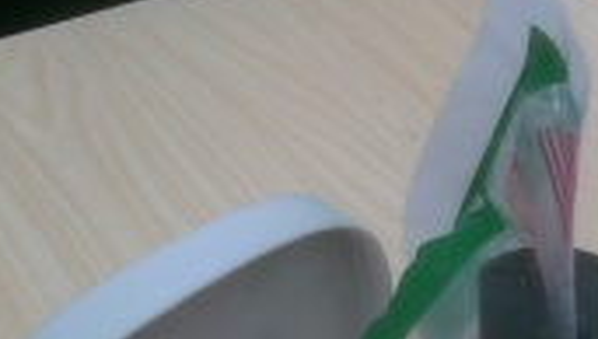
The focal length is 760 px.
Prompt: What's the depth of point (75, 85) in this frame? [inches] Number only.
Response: 18

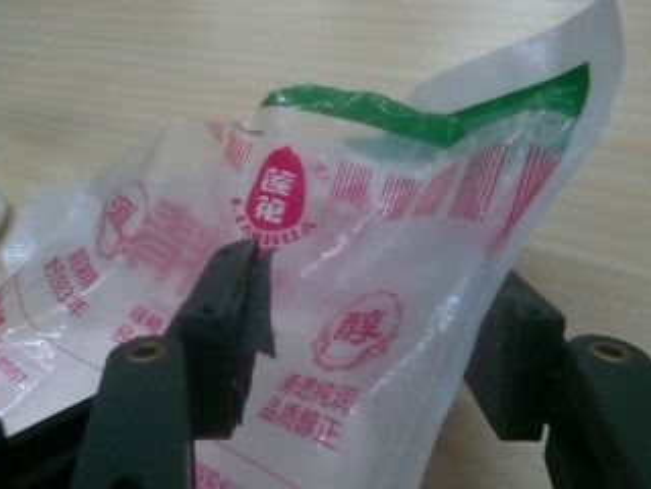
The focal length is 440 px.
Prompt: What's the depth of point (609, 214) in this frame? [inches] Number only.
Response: 6

